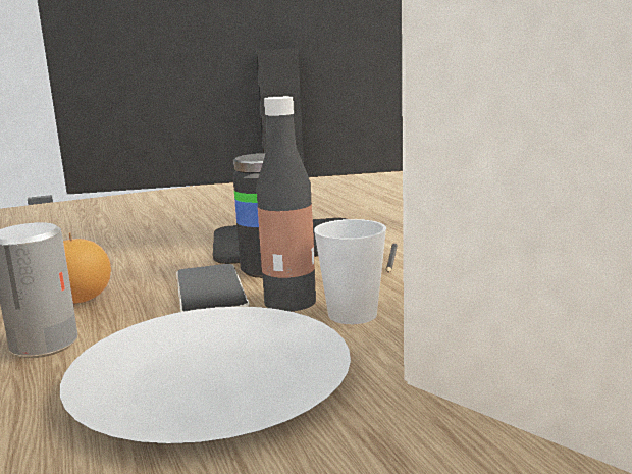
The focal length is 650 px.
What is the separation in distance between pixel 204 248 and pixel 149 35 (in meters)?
0.309

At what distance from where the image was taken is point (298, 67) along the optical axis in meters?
0.888

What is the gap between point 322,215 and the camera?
1.129 m

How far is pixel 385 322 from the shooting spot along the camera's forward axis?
26.98 inches

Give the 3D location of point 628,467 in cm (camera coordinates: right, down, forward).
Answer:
(20.8, 15.3, 43.5)

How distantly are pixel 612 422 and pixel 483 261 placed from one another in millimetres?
136

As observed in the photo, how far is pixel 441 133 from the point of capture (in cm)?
47.8

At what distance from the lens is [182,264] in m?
0.902

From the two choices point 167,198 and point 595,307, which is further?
point 167,198

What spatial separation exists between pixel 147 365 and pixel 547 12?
1.457ft

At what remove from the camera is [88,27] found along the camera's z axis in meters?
0.863

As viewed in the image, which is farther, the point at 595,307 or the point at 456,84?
the point at 456,84

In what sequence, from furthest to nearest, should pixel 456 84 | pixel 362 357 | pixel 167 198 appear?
pixel 167 198, pixel 362 357, pixel 456 84

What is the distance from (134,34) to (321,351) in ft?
1.734

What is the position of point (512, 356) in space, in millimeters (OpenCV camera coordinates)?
(144, 87, 479)

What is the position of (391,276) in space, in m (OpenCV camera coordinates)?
(0.095, 0.050, 0.819)

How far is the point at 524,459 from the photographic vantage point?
0.454 meters

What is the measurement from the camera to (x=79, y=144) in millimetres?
902

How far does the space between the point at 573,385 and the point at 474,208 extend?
5.51 inches

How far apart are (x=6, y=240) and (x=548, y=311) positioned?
1.564ft

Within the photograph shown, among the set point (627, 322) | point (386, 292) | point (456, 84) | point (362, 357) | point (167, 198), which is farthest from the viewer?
point (167, 198)

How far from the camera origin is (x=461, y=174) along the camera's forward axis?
18.67 inches

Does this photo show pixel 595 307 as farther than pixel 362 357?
No
